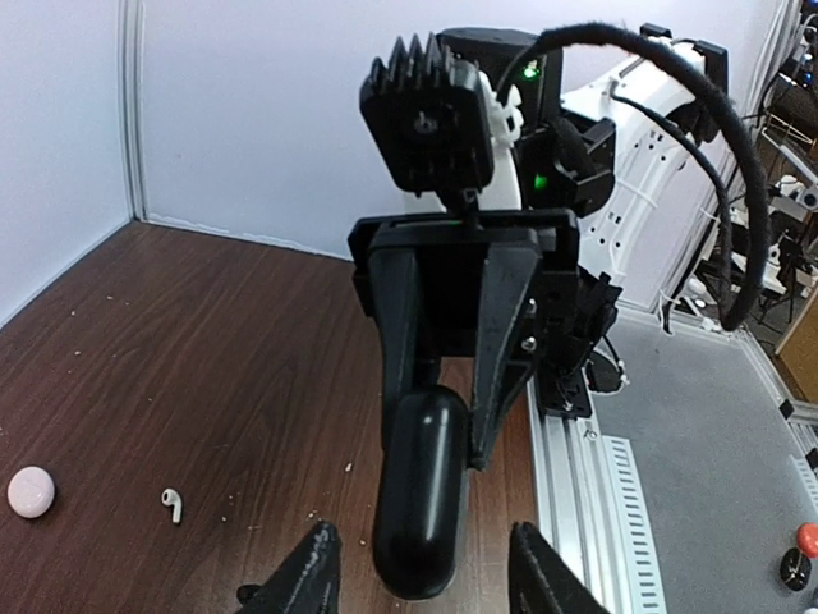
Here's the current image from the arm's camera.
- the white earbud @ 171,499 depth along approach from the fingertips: 15.0 centimeters
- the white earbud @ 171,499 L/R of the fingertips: left
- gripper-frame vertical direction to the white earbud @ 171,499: down
